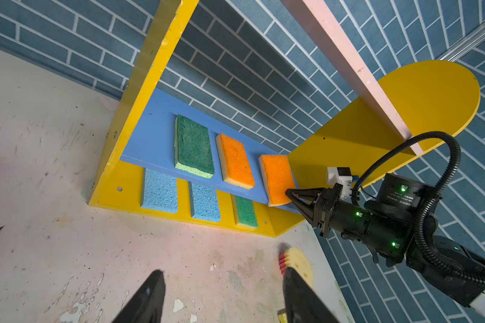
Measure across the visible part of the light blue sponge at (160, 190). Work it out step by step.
True size ≈ 7.1 cm
Edge pixels: (143, 189), (176, 192)
Apparent size = √((176 - 143)² + (192 - 189)²) = 33 px
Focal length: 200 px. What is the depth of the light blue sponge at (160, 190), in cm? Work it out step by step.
Depth = focal length · true size / apparent size = 200 · 7.1 / 33 = 43.0 cm
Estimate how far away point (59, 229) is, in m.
0.31
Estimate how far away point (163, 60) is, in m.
0.20
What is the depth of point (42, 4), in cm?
40.4
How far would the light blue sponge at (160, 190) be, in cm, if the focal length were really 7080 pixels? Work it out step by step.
Depth = focal length · true size / apparent size = 7080 · 7.1 / 33 = 1523.3 cm
